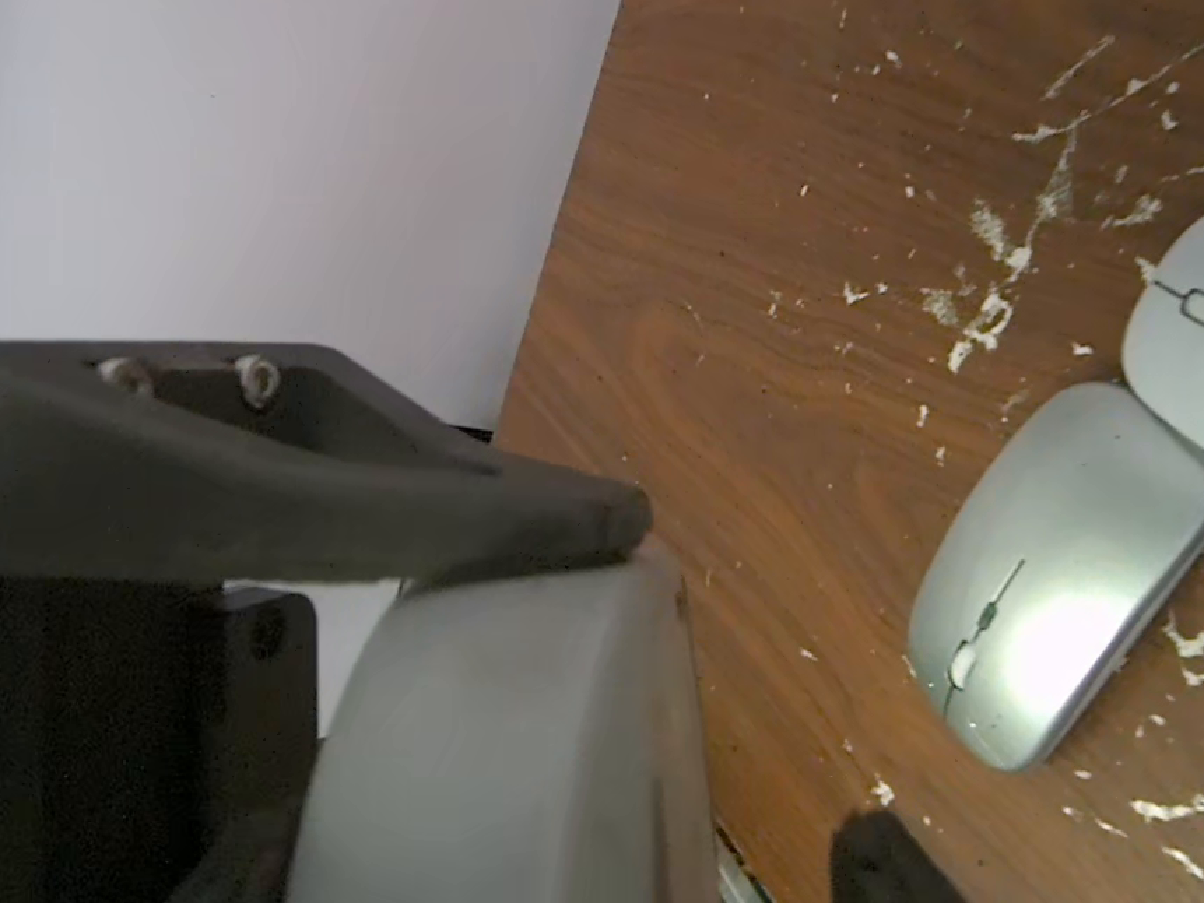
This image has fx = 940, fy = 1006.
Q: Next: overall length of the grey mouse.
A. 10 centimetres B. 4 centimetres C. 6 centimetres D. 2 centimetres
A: A. 10 centimetres
